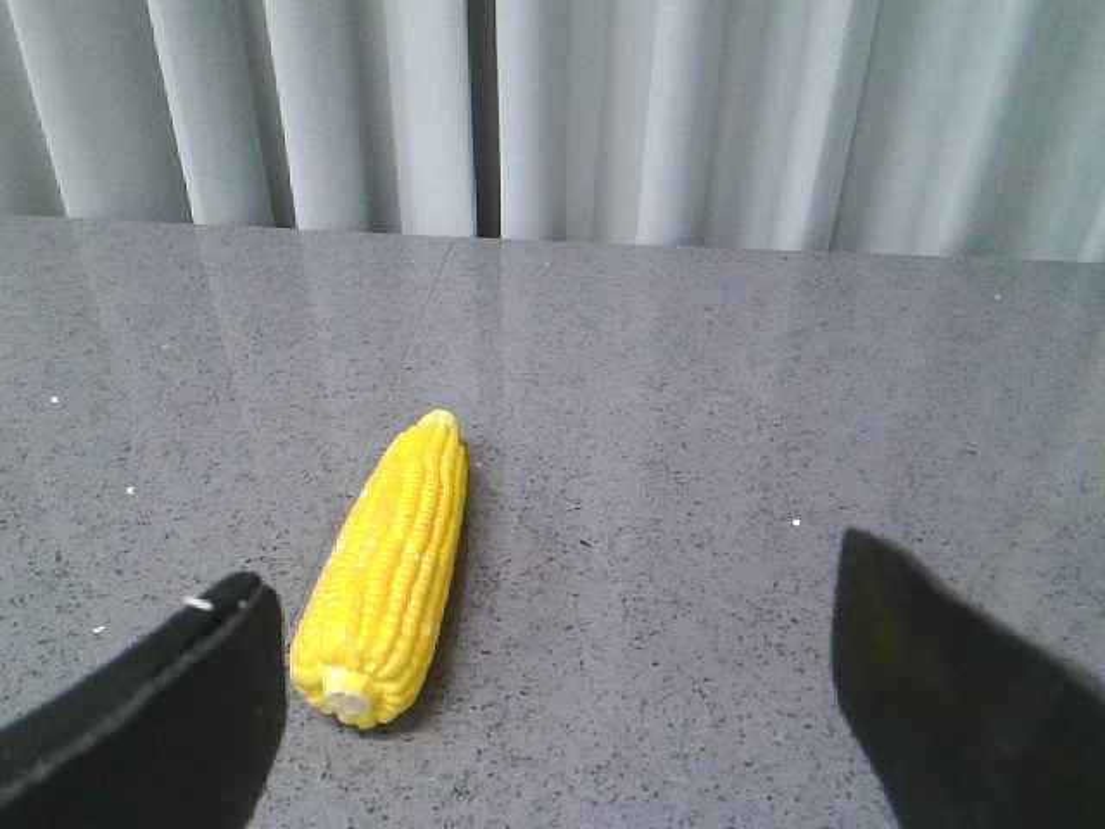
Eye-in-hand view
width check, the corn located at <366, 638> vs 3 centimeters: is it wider yes
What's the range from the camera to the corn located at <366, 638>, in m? approximately 0.303 meters
